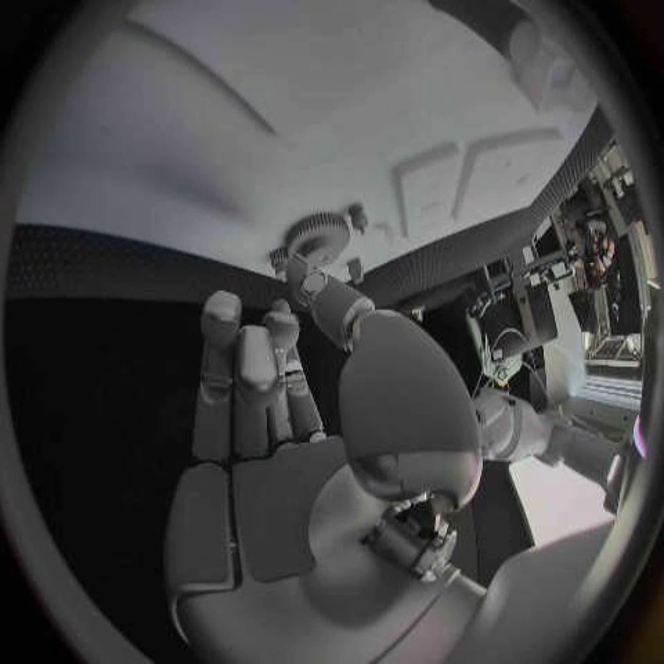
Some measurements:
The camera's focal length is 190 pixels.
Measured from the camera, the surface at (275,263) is 17.0 cm away.
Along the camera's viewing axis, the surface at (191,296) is 19.6 cm out.
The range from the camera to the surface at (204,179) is 7.8 cm.
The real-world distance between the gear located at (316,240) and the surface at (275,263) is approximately 4.5 cm.
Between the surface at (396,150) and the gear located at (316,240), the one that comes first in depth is the surface at (396,150).
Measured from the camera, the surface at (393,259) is 28.3 cm away.
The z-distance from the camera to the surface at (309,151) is 8.7 cm.
